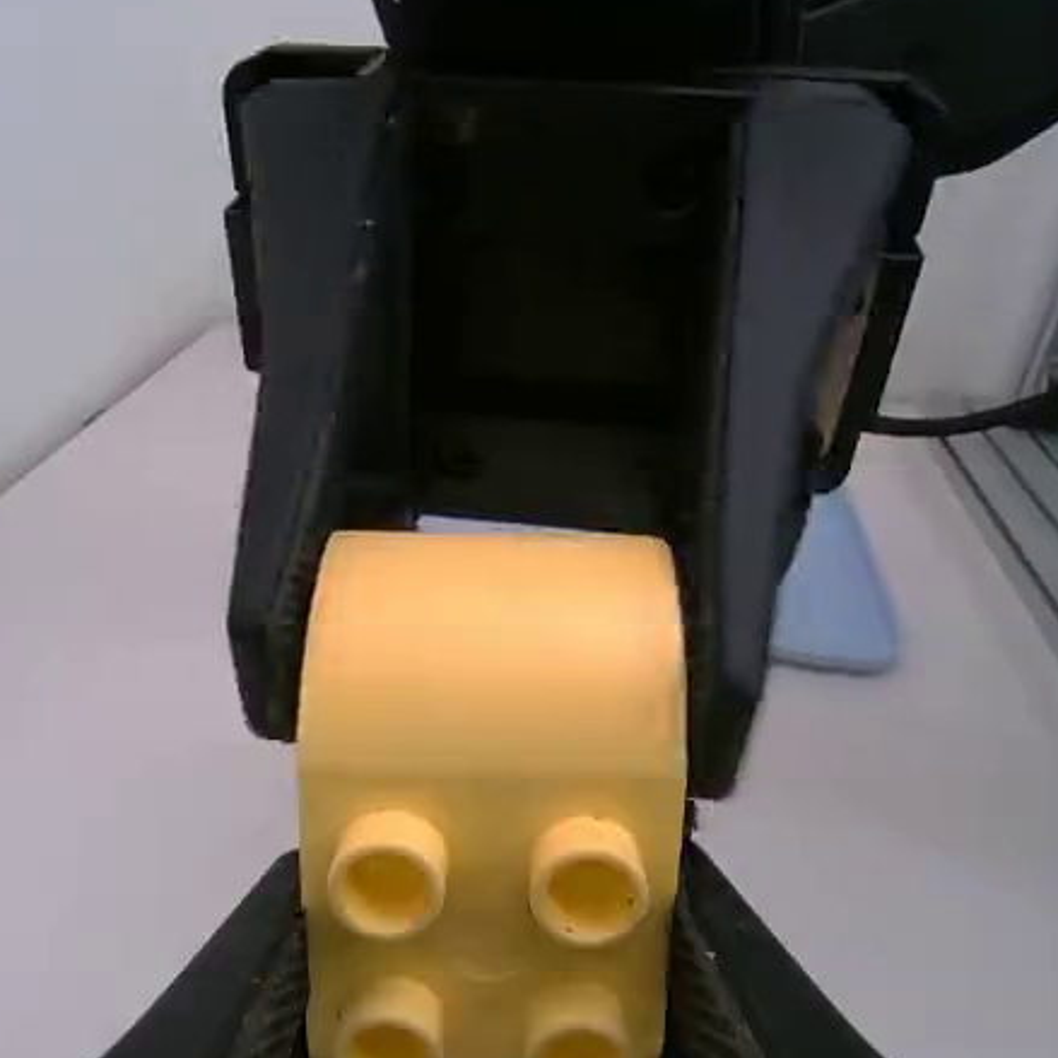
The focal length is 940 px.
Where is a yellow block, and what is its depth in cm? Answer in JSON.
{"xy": [492, 765], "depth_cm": 7.6}
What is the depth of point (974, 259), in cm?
80.6
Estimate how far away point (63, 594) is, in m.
0.53
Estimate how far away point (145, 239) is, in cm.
79.4
